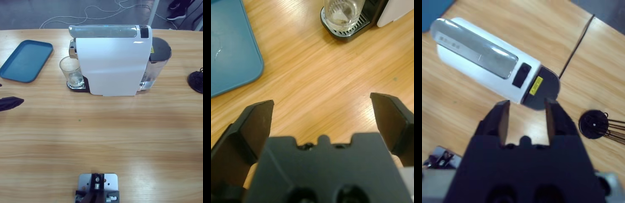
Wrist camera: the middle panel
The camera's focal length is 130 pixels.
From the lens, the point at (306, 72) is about 26.1 cm away.
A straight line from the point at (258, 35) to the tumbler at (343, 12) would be 18.0 cm long.
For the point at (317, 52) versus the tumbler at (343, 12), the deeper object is the point at (317, 52).
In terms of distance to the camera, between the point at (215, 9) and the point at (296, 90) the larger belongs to the point at (215, 9).
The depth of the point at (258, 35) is 28.4 cm.
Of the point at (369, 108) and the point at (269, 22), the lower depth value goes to the point at (369, 108).
